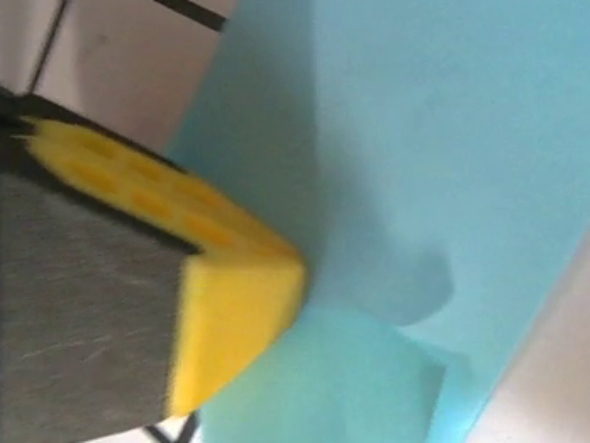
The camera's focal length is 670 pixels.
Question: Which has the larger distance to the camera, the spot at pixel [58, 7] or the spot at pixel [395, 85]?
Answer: It would be the spot at pixel [58, 7].

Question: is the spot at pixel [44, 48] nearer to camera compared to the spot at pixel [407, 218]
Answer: no

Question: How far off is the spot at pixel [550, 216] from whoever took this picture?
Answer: I'd say 5.0 inches.

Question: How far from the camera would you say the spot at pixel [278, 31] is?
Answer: 6.3 inches.

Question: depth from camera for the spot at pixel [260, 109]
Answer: It's 6.4 inches away.

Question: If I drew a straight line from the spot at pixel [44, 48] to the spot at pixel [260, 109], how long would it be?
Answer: I'd say 3.2 inches.

